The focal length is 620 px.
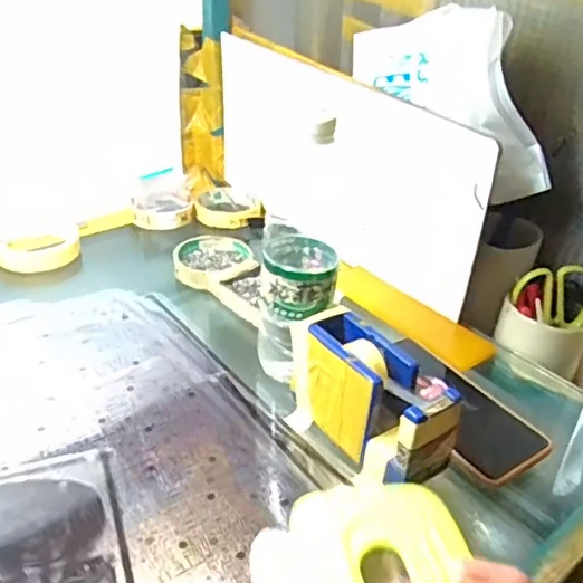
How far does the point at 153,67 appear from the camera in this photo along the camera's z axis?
2.659ft

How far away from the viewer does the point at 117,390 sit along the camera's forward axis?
0.516 m

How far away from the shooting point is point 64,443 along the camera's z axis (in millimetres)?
460

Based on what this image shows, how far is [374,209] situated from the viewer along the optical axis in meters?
0.678

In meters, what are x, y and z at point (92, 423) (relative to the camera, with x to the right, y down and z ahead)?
(-0.154, 0.102, 0.481)

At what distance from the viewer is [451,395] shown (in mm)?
412

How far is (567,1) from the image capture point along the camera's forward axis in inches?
22.66

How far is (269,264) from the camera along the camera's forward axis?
488 mm

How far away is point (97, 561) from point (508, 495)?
450 mm

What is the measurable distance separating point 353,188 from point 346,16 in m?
0.307

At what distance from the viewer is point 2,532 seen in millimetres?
388

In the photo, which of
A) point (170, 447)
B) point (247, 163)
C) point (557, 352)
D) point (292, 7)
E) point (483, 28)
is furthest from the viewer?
point (292, 7)

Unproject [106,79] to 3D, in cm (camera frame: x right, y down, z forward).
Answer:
(-24.2, -27.7, 82.4)

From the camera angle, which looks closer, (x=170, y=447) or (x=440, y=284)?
(x=170, y=447)

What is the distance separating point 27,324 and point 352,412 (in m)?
0.324

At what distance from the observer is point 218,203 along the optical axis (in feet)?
2.830

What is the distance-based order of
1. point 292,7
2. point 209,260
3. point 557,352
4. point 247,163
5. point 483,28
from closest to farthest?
point 483,28 < point 557,352 < point 209,260 < point 247,163 < point 292,7

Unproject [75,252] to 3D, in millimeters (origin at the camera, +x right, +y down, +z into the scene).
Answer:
(-248, -44, 722)

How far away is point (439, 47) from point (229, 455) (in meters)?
0.403

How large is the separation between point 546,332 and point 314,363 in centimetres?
25.4

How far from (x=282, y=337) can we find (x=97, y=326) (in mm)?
197

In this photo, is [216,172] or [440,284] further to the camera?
[216,172]
